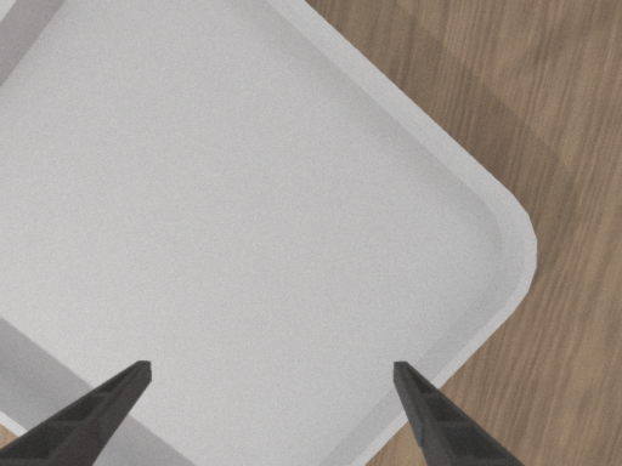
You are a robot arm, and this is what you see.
### depth of the tray at (233, 231)
Give it in centimeters. Tell me briefly.
That's 24 cm.

### Point (123, 159) is how far from the tray at (233, 231)? Give it in centimeters. Tell me briefly.
Looks like 8 cm.

### Is the camera more than 40 cm away from point (69, 299)? Reply YES or NO.
NO.

### Find the distance between point (94, 371) and point (383, 49). Give it in centimeters. Tell me briefly.
26 cm or so.

